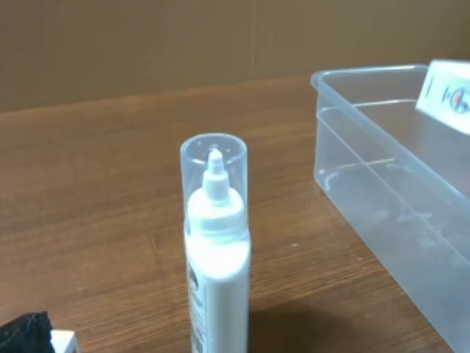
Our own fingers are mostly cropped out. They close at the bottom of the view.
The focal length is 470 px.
Operator: Looking at this frame, how far are the fingertips from the small white bottle?
A: 17.0 centimeters
B: 11.5 centimeters
C: 7.8 centimeters
D: 25.1 centimeters
Robot: B
